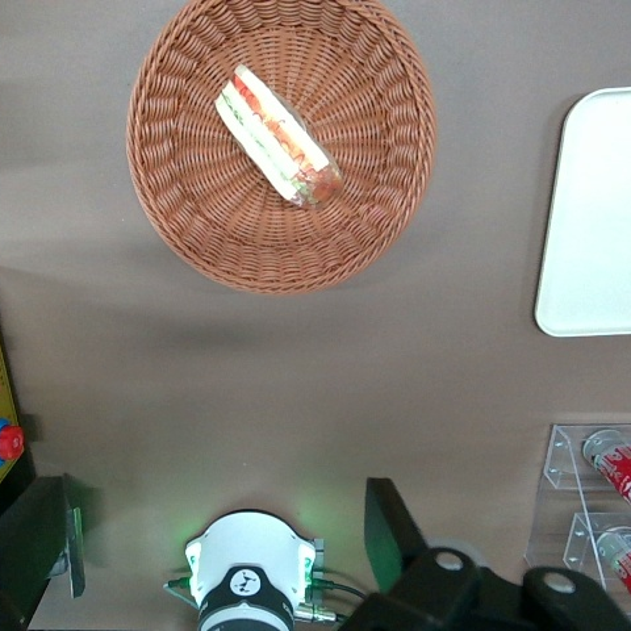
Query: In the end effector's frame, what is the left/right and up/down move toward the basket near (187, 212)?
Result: Left: 2.4 in, then up: 4.1 in.
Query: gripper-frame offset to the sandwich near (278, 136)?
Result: Right: 1.2 in, then up: 6.5 in, then forward: 12.0 in.
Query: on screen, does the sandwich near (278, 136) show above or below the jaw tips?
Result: Above.
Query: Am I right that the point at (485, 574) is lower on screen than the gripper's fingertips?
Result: Yes.
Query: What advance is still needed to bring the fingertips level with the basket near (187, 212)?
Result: 15.9 in.
